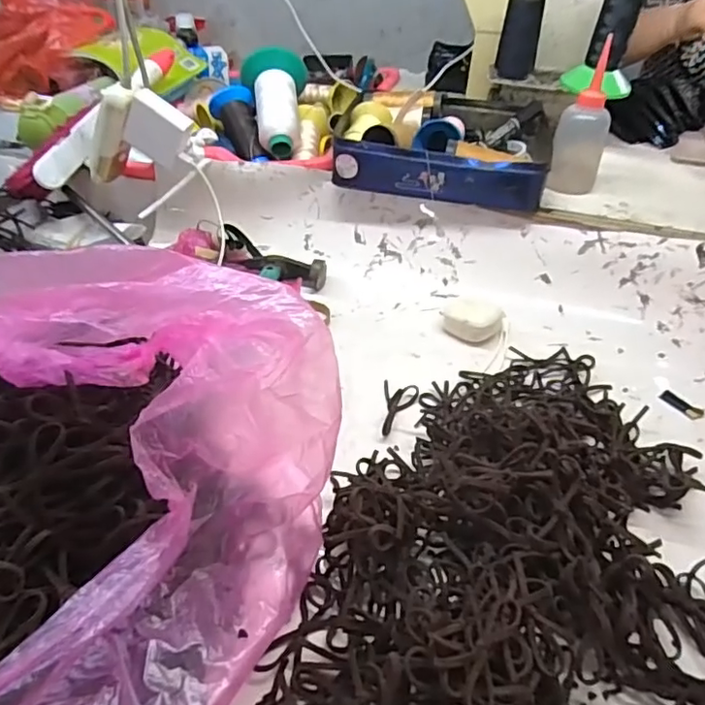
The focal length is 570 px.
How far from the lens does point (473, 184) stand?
25.86 inches

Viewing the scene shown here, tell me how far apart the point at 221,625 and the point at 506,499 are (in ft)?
0.716

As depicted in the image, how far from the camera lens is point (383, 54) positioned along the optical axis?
6.324 feet

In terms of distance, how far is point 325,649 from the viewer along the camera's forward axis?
37.1cm

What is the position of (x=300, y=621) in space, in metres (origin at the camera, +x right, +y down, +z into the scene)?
(-0.036, 0.183, 0.389)

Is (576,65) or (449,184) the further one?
(576,65)

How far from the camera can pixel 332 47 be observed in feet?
6.378

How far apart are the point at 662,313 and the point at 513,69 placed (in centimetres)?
38.9

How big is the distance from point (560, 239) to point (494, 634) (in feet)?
1.567

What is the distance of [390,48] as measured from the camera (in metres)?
1.914

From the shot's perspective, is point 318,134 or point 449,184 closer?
point 449,184

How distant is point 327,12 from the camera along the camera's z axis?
1.882m

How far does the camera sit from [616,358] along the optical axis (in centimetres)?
61.9

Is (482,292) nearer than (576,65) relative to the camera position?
Yes

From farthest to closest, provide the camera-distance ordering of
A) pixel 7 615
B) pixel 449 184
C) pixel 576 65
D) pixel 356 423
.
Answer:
pixel 576 65 > pixel 449 184 > pixel 356 423 > pixel 7 615

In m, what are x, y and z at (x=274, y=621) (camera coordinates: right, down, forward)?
(-0.048, 0.167, 0.356)

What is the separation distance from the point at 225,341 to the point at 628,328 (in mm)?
497

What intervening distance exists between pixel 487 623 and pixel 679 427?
1.053ft

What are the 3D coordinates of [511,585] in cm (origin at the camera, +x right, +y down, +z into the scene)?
(10.5, 15.3, 37.6)

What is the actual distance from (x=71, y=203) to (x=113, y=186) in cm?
7.8

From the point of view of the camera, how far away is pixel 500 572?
0.382 meters

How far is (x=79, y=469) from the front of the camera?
37.5 centimetres

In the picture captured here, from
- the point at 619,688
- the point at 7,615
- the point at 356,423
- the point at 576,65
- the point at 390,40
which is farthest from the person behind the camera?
the point at 390,40
